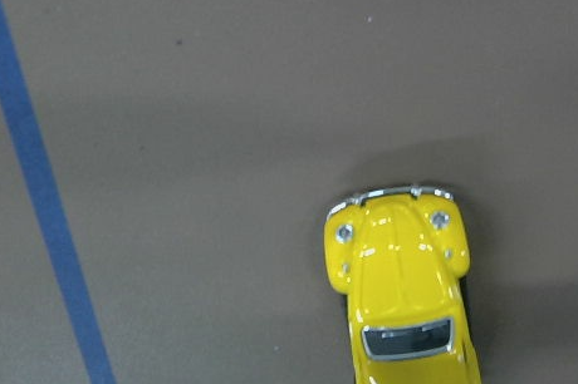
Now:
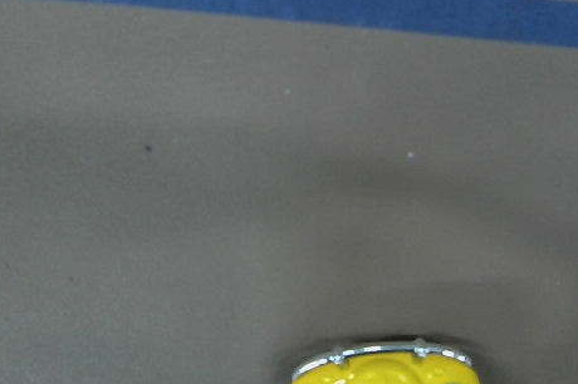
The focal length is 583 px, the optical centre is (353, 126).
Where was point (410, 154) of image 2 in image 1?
[369, 19]
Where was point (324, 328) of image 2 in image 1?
[330, 161]
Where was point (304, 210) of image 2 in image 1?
[300, 73]
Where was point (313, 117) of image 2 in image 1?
[294, 1]
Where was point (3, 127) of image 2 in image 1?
[75, 41]
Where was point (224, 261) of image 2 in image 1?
[248, 120]
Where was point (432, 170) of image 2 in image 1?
[389, 28]
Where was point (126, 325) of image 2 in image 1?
[187, 178]
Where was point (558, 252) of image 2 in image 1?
[495, 79]
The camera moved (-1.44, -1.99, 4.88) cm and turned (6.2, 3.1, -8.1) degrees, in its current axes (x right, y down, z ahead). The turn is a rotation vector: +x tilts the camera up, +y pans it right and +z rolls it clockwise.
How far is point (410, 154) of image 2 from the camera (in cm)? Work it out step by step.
Same point in image 1: (369, 19)
Lens distortion: small
Without the rotation = (369, 19) rotated by (-6.2, -3.1, 8.1) degrees = (348, 84)
Parallax in y = 84 - 154 = -70 px
Pixels from centre = 84 - 126 = -42 px
Depth = (focal length * move down - pixels from centre * move ahead) / parallax = (583 * (-1.99) - (-42) * 4.88) / (-70) = (-1160.17 - (-204.96)) / (-70) = -955.21 / (-70) = 13.6 cm
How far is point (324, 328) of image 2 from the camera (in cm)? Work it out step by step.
Same point in image 1: (330, 161)
Lens distortion: small
Without the rotation = (330, 161) rotated by (-6.2, -3.1, 8.1) degrees = (289, 219)
Parallax in y = 219 - 328 = -109 px
Pixels from centre = 219 - 126 = 93 px
Depth = (focal length * move down - pixels from centre * move ahead) / parallax = (583 * (-1.99) - 93 * 4.88) / (-109) = (-1160.17 - 453.84) / (-109) = -1614.01 / (-109) = 14.8 cm
